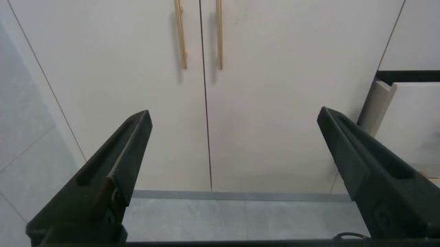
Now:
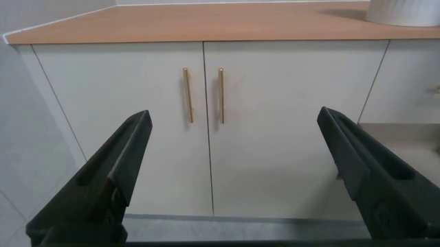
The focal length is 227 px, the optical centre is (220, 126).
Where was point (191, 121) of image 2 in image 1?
[185, 68]
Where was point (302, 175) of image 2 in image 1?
[311, 139]
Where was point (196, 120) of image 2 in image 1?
[190, 67]
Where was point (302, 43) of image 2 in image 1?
out of view
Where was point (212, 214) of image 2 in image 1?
[211, 190]
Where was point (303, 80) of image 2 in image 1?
[314, 14]
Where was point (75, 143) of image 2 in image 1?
[55, 100]
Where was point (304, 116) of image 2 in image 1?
[315, 62]
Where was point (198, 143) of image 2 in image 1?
[193, 98]
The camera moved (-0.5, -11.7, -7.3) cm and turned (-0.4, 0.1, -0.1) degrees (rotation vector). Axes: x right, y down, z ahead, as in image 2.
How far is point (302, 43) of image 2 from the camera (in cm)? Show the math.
Same point in image 1: out of view, so can't triangulate
Depth by eye ~ 45.9 cm
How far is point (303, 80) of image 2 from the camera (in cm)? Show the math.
Same point in image 1: (314, 14)
Lens distortion: small
With the camera's turn undone = (314, 14) rotated by (0.4, -0.1, 0.1) degrees = (314, 12)
Parallax in y = 12 - 80 = -68 px
Pixels from centre = 12 - 126 = -114 px
Depth = (focal length * move down - pixels from centre * move ahead) / parallax = (227 * (-11.7) - (-114) * (-7.3)) / (-68) = (-2655.9 - 832.2) / (-68) = -3488.1 / (-68) = 51.3 cm
